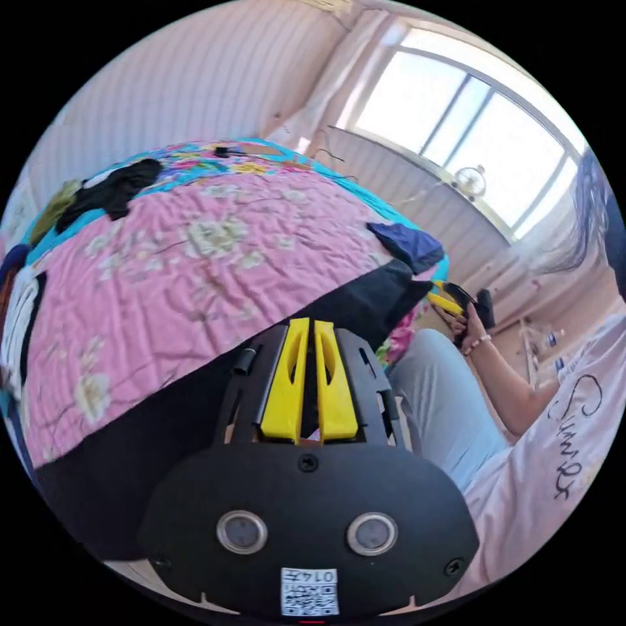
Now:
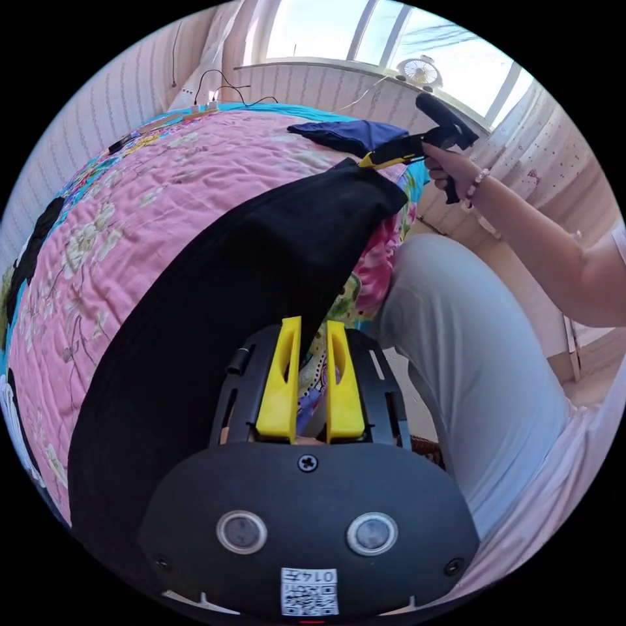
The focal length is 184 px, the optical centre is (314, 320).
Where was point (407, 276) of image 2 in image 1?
[416, 350]
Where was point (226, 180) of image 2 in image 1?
[336, 261]
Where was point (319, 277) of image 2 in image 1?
[377, 337]
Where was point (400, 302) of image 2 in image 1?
[407, 363]
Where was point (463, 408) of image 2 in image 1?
[433, 422]
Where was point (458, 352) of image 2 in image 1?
[433, 392]
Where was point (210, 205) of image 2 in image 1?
[328, 275]
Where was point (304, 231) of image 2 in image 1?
[375, 313]
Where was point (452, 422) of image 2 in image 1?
[426, 430]
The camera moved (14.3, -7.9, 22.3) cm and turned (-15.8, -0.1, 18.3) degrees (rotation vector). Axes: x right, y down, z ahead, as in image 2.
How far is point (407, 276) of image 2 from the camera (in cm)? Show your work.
Match in image 1: (416, 350)
Lens distortion: too large to triangulate
Depth ~ 29.3 cm
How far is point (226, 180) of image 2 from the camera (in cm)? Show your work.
Match in image 1: (336, 261)
Lens distortion: too large to triangulate
Depth ~ 25.4 cm
